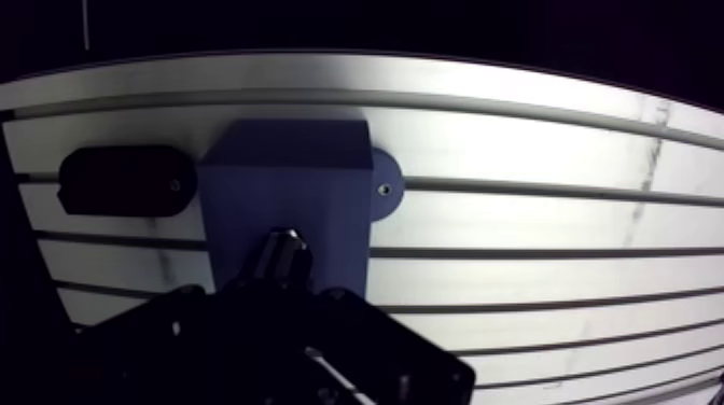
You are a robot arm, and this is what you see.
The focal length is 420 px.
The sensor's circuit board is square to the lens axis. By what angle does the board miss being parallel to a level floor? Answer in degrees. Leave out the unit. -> 27
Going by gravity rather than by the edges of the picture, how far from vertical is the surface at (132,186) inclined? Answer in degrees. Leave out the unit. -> 83
